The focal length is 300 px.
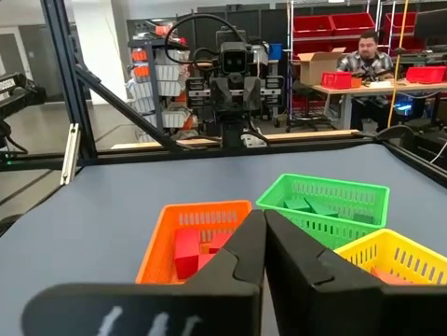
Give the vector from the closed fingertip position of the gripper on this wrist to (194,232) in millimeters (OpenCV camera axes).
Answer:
(-50, 61, 266)

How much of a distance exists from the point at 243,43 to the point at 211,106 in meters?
0.133

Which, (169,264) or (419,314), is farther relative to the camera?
(169,264)

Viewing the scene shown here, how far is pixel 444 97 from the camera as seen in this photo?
3202mm

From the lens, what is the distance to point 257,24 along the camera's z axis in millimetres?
3865

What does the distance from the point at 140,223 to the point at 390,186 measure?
1.405ft

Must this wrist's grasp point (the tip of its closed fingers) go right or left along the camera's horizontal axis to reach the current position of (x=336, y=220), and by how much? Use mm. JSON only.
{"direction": "right", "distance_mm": 111}

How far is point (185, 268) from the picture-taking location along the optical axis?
32.9 centimetres

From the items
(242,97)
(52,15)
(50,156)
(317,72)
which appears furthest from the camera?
(317,72)

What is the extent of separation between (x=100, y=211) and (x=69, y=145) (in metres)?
0.253

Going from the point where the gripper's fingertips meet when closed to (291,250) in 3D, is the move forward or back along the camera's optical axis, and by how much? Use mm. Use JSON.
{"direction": "back", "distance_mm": 37}

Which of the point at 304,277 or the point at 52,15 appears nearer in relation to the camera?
the point at 304,277

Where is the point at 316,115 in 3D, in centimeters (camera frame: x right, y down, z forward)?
(115.9, -65.7, 371.6)

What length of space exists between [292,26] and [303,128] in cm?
124.2

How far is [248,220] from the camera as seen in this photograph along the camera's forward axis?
3.71 inches

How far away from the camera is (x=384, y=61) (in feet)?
8.124

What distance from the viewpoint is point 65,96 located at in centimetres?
68.5

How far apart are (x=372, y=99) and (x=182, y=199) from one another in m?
2.680

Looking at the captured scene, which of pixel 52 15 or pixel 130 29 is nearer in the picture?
pixel 52 15

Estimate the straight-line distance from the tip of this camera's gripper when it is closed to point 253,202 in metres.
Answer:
0.400

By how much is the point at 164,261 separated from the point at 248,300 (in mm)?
314

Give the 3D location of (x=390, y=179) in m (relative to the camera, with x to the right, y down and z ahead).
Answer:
(0.310, 0.022, 0.547)

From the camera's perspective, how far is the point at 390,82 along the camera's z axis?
8.035ft

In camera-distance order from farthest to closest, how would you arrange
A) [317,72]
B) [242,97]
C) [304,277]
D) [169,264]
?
1. [317,72]
2. [242,97]
3. [169,264]
4. [304,277]

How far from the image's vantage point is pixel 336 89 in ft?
7.668

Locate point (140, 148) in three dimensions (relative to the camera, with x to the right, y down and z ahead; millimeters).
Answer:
(-213, -49, 777)

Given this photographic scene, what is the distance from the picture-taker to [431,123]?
10.453ft
